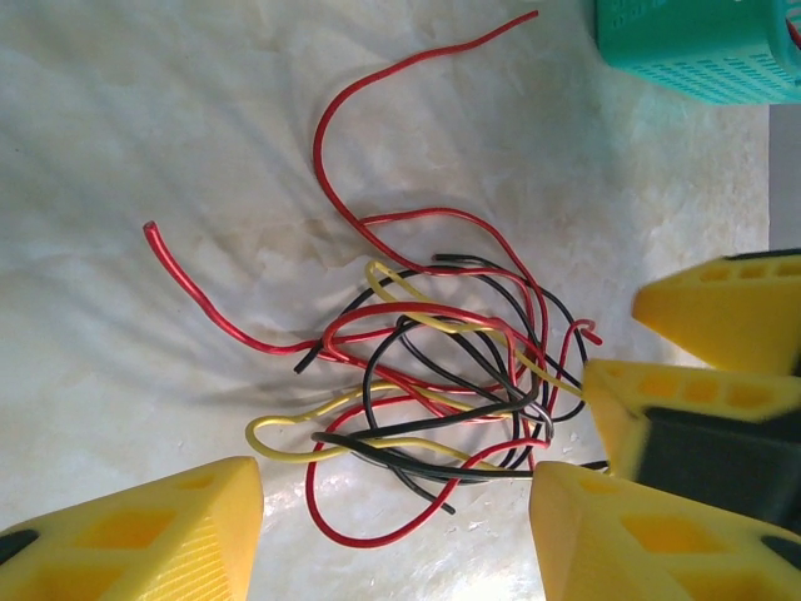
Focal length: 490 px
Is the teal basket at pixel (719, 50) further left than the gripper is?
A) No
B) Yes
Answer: A
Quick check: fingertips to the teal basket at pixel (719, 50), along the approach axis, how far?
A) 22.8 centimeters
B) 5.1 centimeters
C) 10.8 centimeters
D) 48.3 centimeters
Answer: A
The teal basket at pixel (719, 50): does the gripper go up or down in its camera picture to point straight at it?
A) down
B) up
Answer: B
